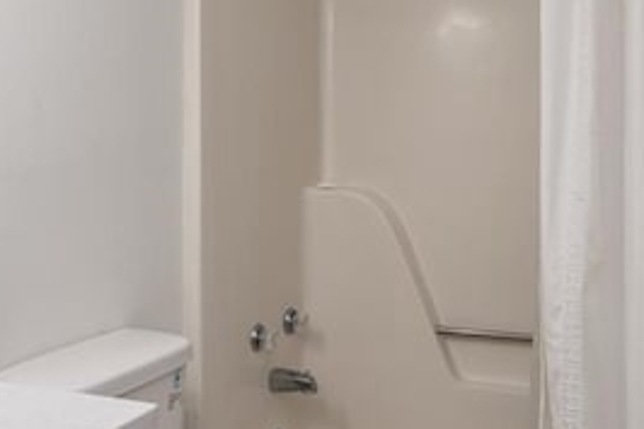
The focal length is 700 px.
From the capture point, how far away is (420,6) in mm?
2387

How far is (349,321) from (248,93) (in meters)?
0.81

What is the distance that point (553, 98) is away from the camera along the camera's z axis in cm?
150

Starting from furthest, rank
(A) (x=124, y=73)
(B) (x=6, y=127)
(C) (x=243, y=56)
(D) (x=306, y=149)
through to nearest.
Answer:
(D) (x=306, y=149)
(C) (x=243, y=56)
(A) (x=124, y=73)
(B) (x=6, y=127)

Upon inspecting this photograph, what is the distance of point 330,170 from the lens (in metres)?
2.57

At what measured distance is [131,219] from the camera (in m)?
1.74

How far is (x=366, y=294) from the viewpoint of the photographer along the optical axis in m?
2.34

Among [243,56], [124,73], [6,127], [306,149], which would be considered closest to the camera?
[6,127]

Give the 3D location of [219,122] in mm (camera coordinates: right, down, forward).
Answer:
(-281, -264, 1989)

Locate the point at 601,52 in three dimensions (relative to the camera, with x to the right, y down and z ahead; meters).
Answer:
(0.61, -0.35, 1.46)

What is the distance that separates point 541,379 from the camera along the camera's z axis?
5.49 ft

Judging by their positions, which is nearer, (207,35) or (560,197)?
(560,197)

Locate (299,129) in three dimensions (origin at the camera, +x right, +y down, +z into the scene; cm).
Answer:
(-7, -30, 243)

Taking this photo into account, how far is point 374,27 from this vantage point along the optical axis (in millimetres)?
2465

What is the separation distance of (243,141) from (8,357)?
91 centimetres

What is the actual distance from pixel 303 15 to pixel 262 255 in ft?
2.80

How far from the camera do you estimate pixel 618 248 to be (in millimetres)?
1493

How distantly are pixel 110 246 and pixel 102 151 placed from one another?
0.22 metres

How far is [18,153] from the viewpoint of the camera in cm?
143

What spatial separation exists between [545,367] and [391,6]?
1.42 m

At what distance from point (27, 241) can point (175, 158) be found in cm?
51

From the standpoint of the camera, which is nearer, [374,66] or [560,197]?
[560,197]

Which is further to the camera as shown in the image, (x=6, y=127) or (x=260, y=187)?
(x=260, y=187)
